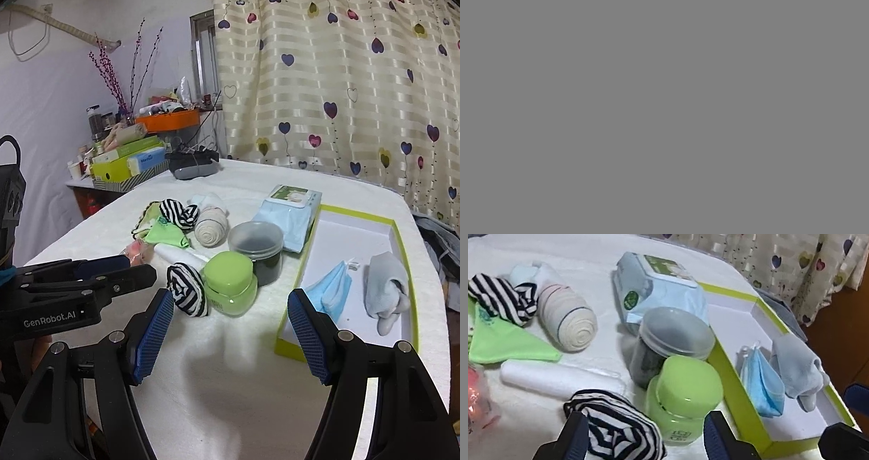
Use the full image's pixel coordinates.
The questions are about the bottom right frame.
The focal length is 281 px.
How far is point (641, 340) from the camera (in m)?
0.246
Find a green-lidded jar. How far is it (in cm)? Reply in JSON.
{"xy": [686, 395], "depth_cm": 18.9}
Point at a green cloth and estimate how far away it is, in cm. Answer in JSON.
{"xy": [505, 341], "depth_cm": 22.1}
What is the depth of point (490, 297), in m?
0.230
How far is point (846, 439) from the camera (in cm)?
9.4
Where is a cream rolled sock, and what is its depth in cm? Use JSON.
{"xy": [568, 320], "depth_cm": 24.4}
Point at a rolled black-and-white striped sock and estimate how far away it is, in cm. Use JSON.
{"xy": [621, 436], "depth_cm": 18.6}
